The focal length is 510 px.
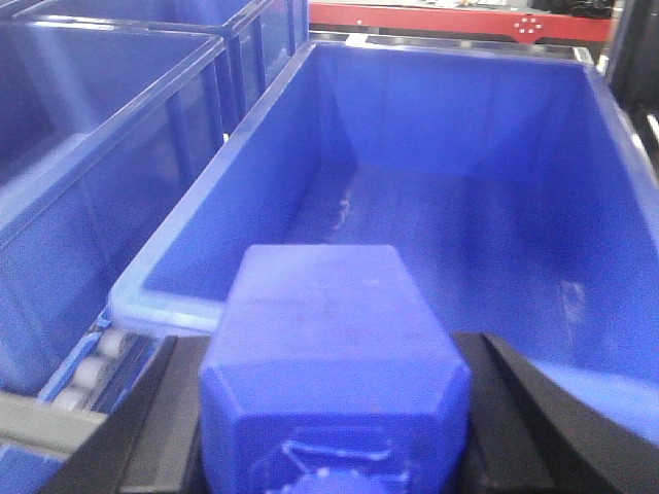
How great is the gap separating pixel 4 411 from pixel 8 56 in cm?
53.7

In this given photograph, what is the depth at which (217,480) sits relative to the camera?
7.2cm

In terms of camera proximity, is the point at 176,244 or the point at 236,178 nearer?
the point at 176,244

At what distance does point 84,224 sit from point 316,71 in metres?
0.352

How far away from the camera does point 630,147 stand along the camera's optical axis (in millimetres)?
448

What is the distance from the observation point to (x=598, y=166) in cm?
49.5

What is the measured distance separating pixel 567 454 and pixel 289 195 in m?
0.551

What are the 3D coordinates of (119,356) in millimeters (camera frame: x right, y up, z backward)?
(-204, -125, -499)

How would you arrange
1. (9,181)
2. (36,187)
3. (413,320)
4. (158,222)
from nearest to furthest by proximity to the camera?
(413,320)
(36,187)
(158,222)
(9,181)

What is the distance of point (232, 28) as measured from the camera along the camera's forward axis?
718 mm

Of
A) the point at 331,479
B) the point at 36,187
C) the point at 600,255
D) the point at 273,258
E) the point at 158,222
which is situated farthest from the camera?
the point at 158,222

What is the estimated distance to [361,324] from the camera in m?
0.085

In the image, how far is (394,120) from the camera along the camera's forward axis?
0.686m

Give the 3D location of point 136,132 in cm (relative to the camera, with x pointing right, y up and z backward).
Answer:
(-19.2, 9.6, -50.9)

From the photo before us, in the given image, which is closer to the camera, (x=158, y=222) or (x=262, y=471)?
(x=262, y=471)

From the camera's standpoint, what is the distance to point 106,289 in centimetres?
52.1

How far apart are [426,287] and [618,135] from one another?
0.754 ft

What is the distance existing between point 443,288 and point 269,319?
47.6cm

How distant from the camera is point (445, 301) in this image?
0.529 metres

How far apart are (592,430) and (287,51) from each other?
99.9 cm

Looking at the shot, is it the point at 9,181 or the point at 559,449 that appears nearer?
the point at 559,449

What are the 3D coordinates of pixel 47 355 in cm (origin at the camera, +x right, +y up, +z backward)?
(-24.9, -11.2, -45.3)

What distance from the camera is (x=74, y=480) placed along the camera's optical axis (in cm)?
6.6
